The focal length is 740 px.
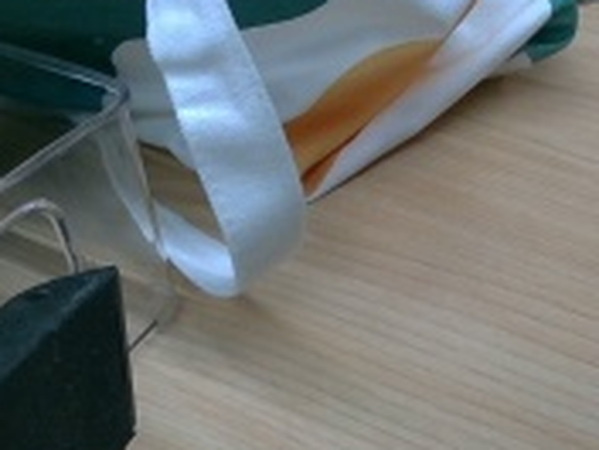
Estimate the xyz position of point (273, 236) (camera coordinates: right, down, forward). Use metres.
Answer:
(-0.006, 0.003, 0.197)

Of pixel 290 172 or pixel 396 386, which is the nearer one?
pixel 290 172

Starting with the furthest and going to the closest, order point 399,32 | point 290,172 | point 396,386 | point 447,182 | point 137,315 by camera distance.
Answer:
point 447,182
point 399,32
point 137,315
point 396,386
point 290,172

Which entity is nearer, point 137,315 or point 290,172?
point 290,172

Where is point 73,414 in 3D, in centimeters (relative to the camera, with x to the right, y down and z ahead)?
(-2.5, 2.1, 8.5)

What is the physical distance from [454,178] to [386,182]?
27 millimetres

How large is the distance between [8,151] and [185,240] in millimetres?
127

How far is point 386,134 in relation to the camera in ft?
0.964

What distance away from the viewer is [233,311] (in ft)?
0.798

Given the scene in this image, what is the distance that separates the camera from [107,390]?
94 mm

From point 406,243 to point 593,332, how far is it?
0.072 m

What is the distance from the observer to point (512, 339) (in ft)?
0.730

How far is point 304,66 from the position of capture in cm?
25.5

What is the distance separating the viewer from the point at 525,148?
300 mm

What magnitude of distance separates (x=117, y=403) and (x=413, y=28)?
0.206 metres

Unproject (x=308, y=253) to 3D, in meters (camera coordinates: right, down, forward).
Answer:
(0.004, 0.010, 0.261)

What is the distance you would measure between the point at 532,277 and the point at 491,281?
0.046 feet

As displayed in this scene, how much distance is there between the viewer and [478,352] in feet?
0.722

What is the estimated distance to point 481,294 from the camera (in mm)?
238

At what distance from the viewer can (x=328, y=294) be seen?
9.63 inches

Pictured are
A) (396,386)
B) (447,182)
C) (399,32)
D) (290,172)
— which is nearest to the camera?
(290,172)

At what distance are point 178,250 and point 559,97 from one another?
194 millimetres

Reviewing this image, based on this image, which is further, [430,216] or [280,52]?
[430,216]
